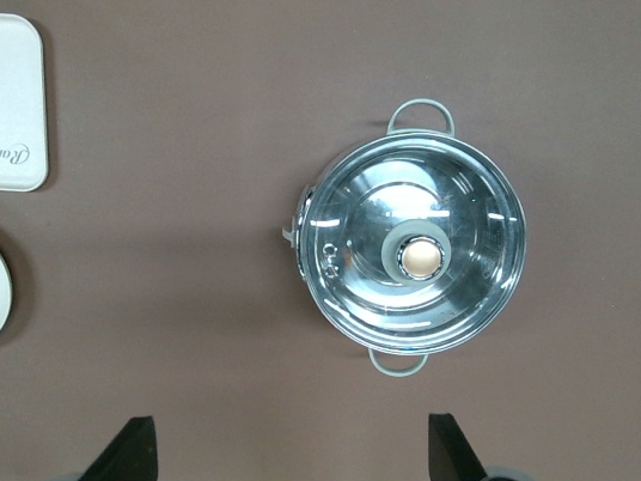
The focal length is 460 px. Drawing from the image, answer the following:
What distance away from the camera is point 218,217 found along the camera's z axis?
62.2 cm

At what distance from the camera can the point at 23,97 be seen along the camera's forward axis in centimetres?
60.0

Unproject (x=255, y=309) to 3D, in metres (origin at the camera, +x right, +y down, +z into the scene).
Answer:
(-0.090, 0.095, 0.639)

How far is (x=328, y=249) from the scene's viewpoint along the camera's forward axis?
537 millimetres

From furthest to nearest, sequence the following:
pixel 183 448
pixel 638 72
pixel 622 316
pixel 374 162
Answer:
pixel 183 448
pixel 622 316
pixel 638 72
pixel 374 162

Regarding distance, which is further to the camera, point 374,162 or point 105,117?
point 105,117

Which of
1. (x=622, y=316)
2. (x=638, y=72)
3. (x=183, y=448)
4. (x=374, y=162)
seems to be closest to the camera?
(x=374, y=162)

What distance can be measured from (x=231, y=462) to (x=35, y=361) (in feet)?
1.050

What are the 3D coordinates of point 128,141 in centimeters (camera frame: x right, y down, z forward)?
(-25.2, -12.9, 61.0)

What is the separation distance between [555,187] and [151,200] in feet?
1.753

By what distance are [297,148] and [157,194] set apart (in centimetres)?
19.6

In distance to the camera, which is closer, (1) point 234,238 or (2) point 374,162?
(2) point 374,162

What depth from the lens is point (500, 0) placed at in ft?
1.873

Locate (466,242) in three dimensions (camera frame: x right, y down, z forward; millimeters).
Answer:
(181, 2, 571)

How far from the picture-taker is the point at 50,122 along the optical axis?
609 mm

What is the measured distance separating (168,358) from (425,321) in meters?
0.365

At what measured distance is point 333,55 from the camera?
587 mm

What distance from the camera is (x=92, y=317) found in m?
0.648

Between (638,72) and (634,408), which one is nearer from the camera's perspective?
(638,72)

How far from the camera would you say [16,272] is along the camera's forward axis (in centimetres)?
64.1

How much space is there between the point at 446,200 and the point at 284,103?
241 millimetres

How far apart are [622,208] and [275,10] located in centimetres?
51.6

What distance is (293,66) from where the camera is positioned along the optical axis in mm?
590
